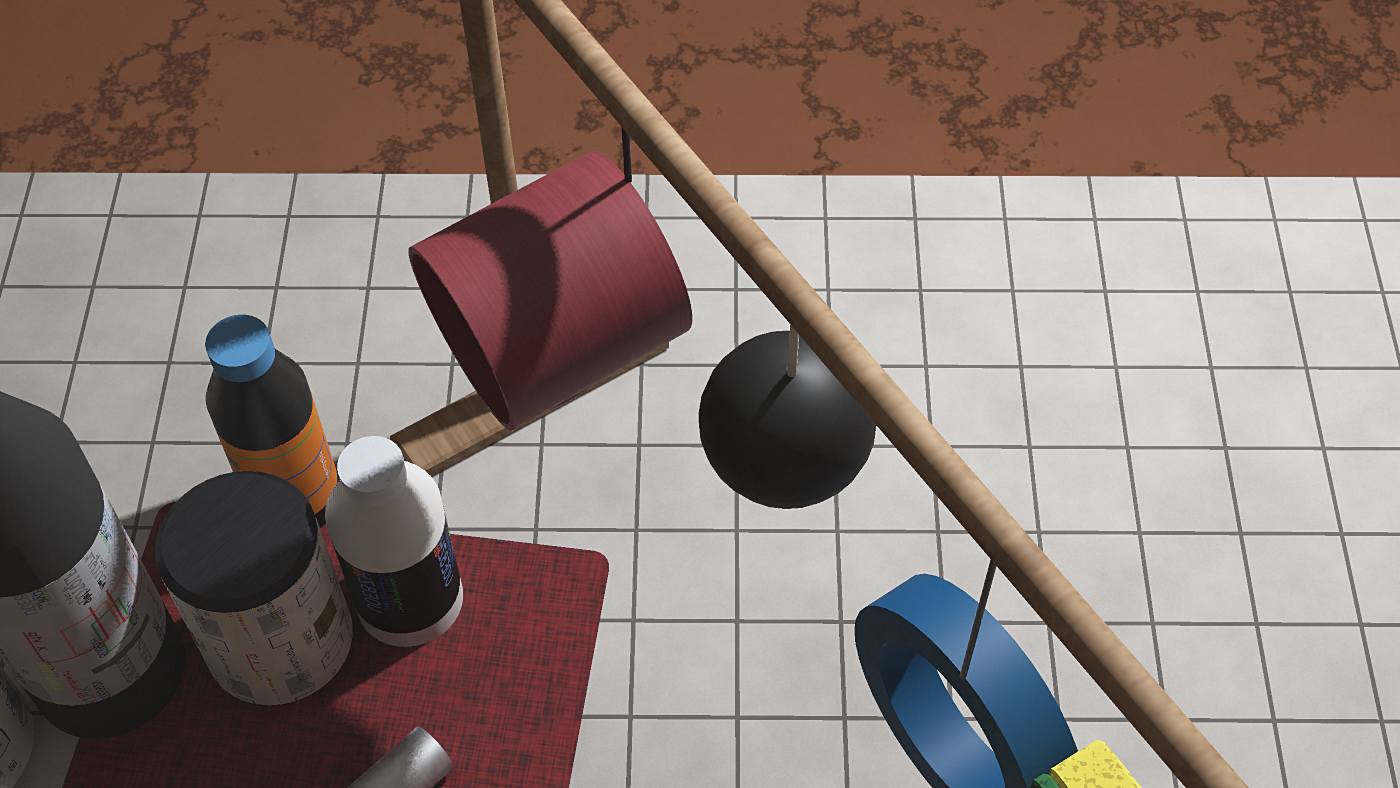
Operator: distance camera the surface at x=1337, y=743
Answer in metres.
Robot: Roughly 0.900 meters
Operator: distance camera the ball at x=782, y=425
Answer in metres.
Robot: Roughly 0.654 meters
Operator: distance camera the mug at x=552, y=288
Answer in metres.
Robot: Roughly 0.694 meters
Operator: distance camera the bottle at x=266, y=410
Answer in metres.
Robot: Roughly 0.877 meters
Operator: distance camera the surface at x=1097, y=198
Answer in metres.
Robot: Roughly 1.093 meters
